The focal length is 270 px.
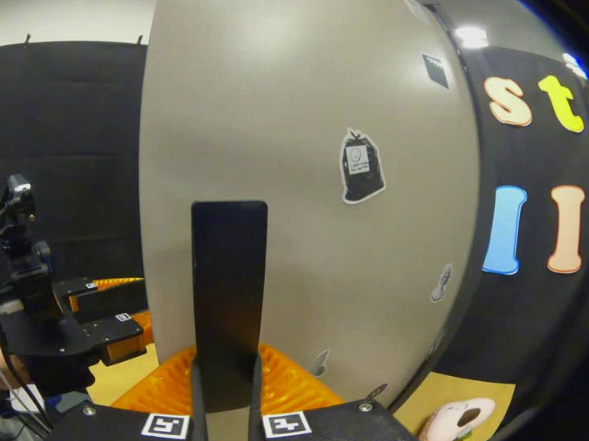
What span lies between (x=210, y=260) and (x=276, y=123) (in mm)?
91

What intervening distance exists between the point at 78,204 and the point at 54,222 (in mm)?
117

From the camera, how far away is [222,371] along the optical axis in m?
0.119

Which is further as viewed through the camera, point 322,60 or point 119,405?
point 322,60

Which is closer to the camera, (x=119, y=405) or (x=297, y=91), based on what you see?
(x=119, y=405)

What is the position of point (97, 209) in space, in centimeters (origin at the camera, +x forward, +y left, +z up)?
(68.1, 62.1, 4.4)

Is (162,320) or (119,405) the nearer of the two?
(119,405)

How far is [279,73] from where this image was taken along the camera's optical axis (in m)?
0.136

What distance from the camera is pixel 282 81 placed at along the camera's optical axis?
0.451 ft

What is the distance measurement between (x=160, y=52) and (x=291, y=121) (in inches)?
3.34

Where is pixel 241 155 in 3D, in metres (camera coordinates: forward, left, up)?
(0.134, 0.027, 0.039)

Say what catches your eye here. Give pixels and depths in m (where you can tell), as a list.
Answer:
- plush toy (452, 421)
- dark door handle (228, 292): 0.117 m

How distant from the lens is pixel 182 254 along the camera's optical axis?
12.4cm

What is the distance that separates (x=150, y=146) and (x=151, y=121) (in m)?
0.014

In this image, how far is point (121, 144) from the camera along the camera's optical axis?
68.1cm

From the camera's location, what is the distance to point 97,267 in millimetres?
713

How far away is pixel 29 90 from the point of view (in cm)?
43.5

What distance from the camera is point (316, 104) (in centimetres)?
14.8
